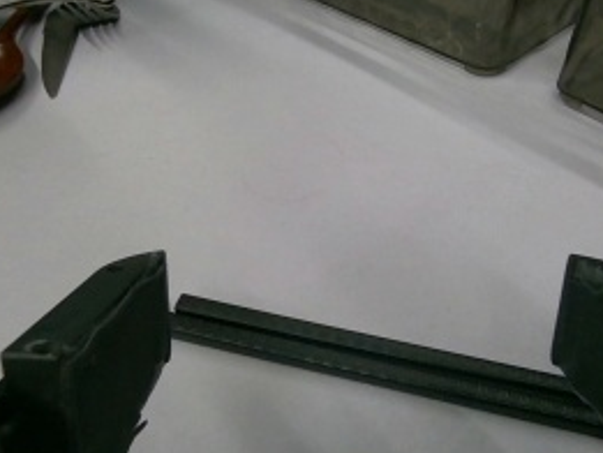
Of the fork at (86, 8) and pixel (176, 333), the lower depth value goes to pixel (176, 333).
By my estimate, pixel (172, 26) is 28.6 cm from the camera.
The z-distance from the camera to pixel (497, 366) is 12.8 cm.
A straight line from pixel (366, 269) to the fork at (86, 8) would be 25.2 cm long.
Along the camera's viewing axis, pixel (283, 183) is 18.8 cm out.
